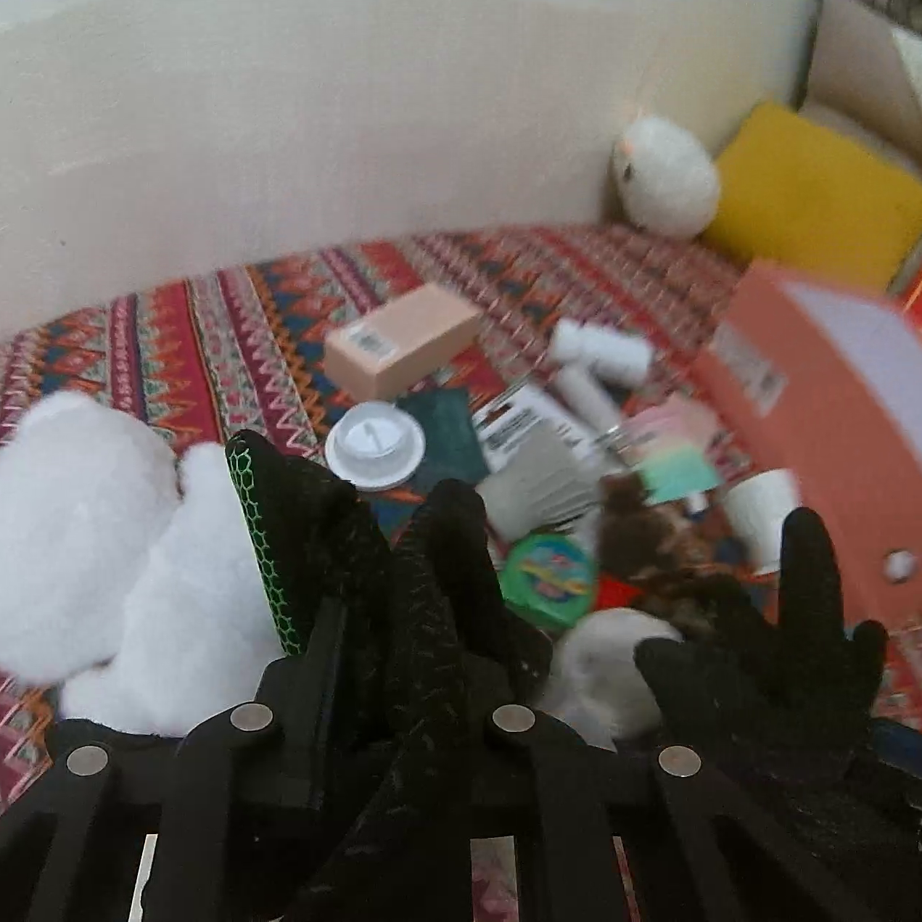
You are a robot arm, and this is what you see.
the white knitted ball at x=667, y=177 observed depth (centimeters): 56.1
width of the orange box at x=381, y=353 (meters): 0.060
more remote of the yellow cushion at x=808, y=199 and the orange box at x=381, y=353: yellow cushion
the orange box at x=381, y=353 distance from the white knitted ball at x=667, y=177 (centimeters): 51.3
